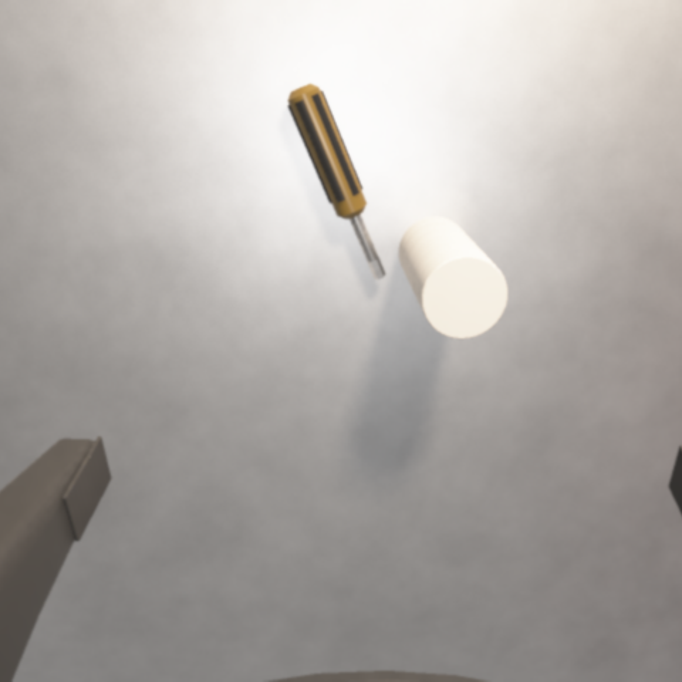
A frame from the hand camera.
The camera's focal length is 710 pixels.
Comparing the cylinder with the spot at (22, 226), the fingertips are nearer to the cylinder.
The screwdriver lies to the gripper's left.
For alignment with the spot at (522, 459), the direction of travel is right.
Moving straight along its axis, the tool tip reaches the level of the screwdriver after 23 cm.
